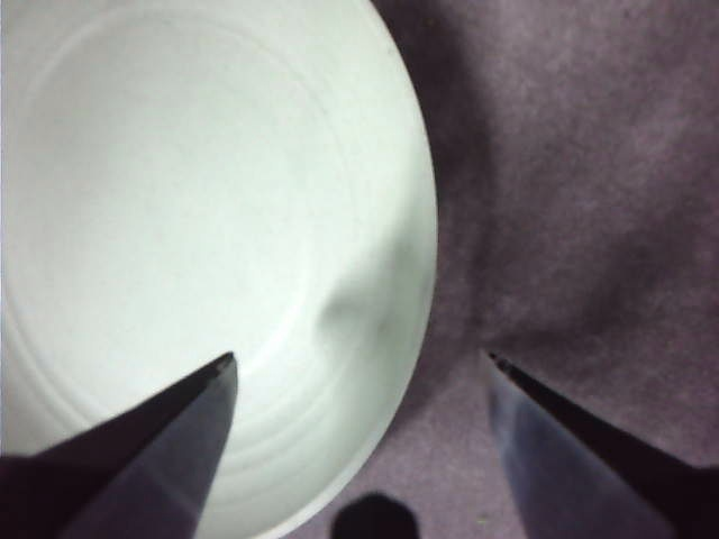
Query: From where this photo was taken, how far away is the pale green plate at (201, 246)?
Result: 6.6 inches
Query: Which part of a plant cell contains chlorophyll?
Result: The chloroplast
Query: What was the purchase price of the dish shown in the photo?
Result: The purchase price of the dish cannot be determined from the photo.
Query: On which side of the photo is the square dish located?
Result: The left, but it is round.
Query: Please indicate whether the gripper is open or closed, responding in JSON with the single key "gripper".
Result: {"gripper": "open"}
